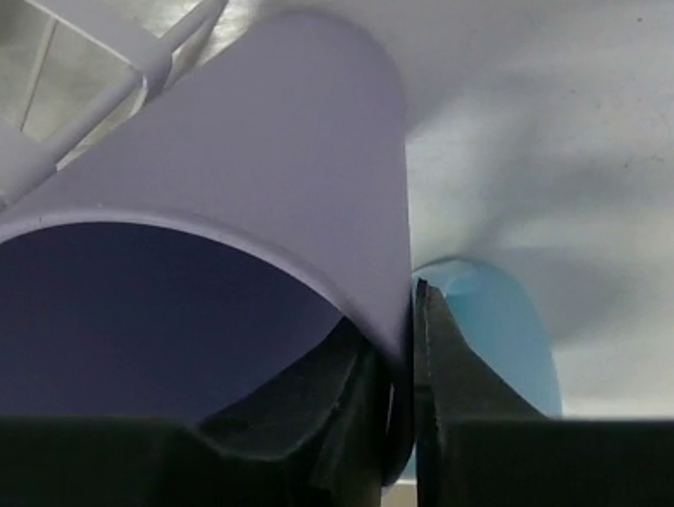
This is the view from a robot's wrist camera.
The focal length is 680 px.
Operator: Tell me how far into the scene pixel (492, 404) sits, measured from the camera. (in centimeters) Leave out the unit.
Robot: 8.3
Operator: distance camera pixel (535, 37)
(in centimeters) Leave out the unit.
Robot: 19.8
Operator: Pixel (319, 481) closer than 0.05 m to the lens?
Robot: no
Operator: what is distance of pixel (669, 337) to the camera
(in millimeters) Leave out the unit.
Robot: 260
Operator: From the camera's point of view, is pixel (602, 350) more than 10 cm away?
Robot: yes
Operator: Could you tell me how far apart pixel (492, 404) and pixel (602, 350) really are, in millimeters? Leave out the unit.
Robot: 213
